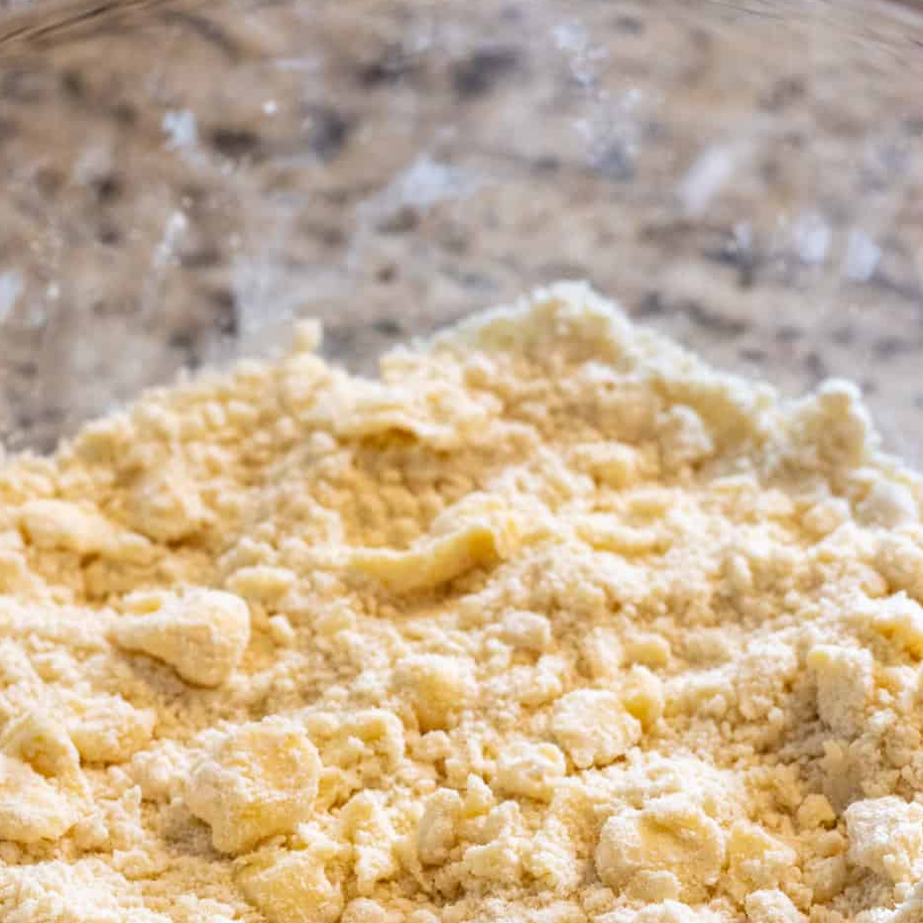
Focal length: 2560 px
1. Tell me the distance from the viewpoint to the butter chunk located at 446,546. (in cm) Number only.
39.3
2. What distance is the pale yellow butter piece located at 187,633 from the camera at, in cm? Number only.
38.2
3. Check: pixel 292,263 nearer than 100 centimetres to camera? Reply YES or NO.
YES
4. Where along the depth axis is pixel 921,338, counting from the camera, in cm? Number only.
42.7
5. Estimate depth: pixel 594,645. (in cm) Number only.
37.9
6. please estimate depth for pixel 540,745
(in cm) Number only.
36.6
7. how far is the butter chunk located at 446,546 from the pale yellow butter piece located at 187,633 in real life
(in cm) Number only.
4.3
